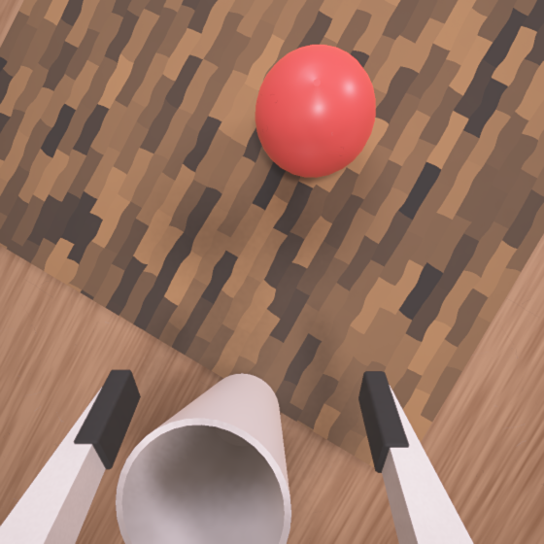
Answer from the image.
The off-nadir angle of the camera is 5 deg.
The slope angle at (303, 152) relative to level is 56 deg.
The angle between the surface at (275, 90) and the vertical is 53 deg.
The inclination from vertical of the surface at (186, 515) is 7 deg.
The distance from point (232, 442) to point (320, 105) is 23 centimeters.
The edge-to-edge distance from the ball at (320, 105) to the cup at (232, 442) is 14 centimeters.
